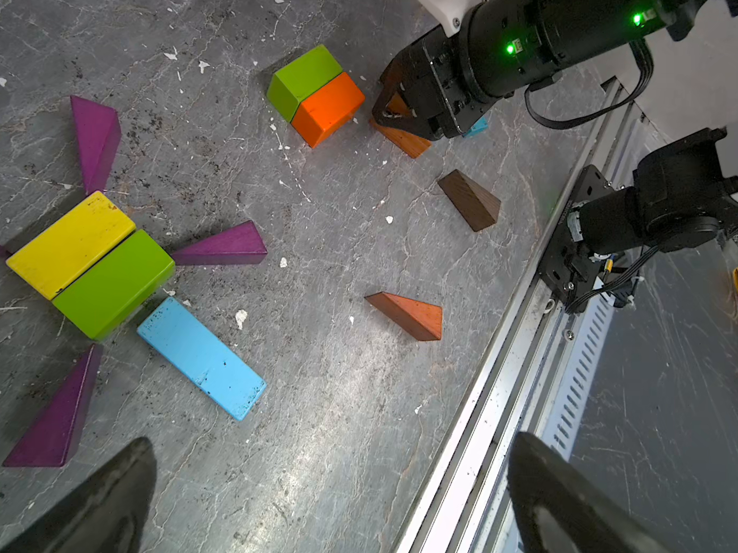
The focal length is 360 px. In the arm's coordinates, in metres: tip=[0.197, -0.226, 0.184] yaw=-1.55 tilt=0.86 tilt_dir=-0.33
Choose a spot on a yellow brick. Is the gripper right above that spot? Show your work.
Yellow brick: pixel (71, 244)
Where the gripper would land: (242, 415)
Error right in the picture ≈ -0.106 m
Error up in the picture ≈ 0.089 m
Picture right, in the arm's axes = (cos(yaw), sin(yaw)) = (cos(-1.55), sin(-1.55)) = (0.021, -1.000)
Picture up, in the arm's axes = (-sin(yaw), cos(yaw)) = (1.000, 0.021)
Move = error right * picture right + error up * picture up = -0.106 * (0.021, -1.000) + 0.089 * (1.000, 0.021) = (0.087, 0.108) m
Goal = tip + move = (0.197, -0.226) + (0.087, 0.108) = (0.284, -0.118) m
Distance to move = sqrt(0.087^2 + 0.108^2) = 0.139 m
Lined up (within 0.02 m)? 0.139 >= 0.02, so no
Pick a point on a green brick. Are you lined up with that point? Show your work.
Green brick: pixel (114, 281)
Where the gripper would land: (242, 415)
Error right in the picture ≈ -0.082 m
Error up in the picture ≈ 0.072 m
Picture right, in the arm's axes = (cos(yaw), sin(yaw)) = (cos(-1.55), sin(-1.55)) = (0.021, -1.000)
Picture up, in the arm's axes = (-sin(yaw), cos(yaw)) = (1.000, 0.021)
Move = error right * picture right + error up * picture up = -0.082 * (0.021, -1.000) + 0.072 * (1.000, 0.021) = (0.070, 0.084) m
Goal = tip + move = (0.197, -0.226) + (0.070, 0.084) = (0.267, -0.142) m
Distance to move = sqrt(0.070^2 + 0.084^2) = 0.109 m
Lined up (within 0.02 m)? 0.109 >= 0.02, so no
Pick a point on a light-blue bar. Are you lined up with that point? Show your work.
Light-blue bar: pixel (201, 355)
Where the gripper would land: (242, 415)
Error right in the picture ≈ -0.028 m
Error up in the picture ≈ 0.035 m
Picture right, in the arm's axes = (cos(yaw), sin(yaw)) = (cos(-1.55), sin(-1.55)) = (0.021, -1.000)
Picture up, in the arm's axes = (-sin(yaw), cos(yaw)) = (1.000, 0.021)
Move = error right * picture right + error up * picture up = -0.028 * (0.021, -1.000) + 0.035 * (1.000, 0.021) = (0.034, 0.029) m
Goal = tip + move = (0.197, -0.226) + (0.034, 0.029) = (0.231, -0.197) m
Distance to move = sqrt(0.034^2 + 0.029^2) = 0.045 m
Lined up (within 0.02 m)? 0.045 >= 0.02, so no
